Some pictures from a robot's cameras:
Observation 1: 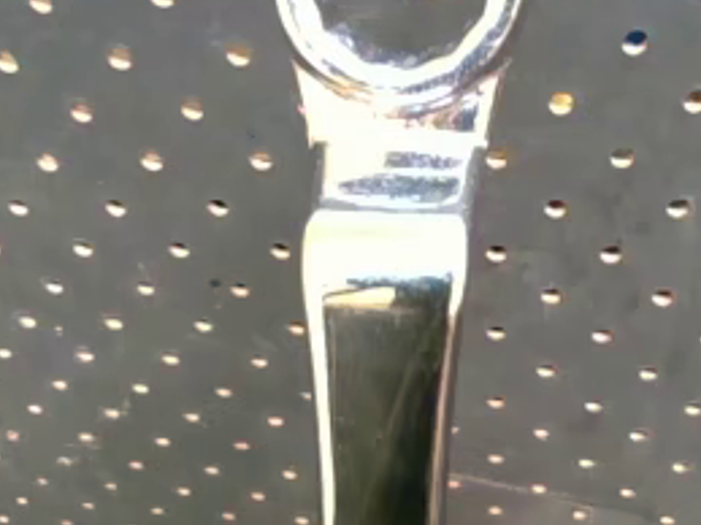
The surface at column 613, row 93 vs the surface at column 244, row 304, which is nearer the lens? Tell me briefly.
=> The surface at column 613, row 93, I think.
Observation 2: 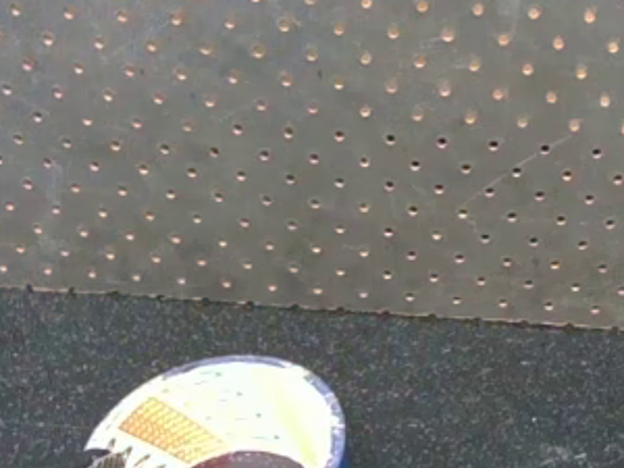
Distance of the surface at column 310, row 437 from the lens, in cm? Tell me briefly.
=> Around 27.6 cm.
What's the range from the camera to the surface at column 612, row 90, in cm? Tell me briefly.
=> About 30.8 cm from the camera.
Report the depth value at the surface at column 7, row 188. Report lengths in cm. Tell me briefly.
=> Depth: 40.4 cm.
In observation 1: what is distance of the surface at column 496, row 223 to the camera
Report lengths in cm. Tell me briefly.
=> Around 20.0 cm.
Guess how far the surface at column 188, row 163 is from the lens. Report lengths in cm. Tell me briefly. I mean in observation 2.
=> Around 37.3 cm.
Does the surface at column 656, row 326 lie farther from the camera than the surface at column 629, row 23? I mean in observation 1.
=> yes
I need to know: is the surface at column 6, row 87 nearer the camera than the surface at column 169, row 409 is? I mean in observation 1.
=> yes
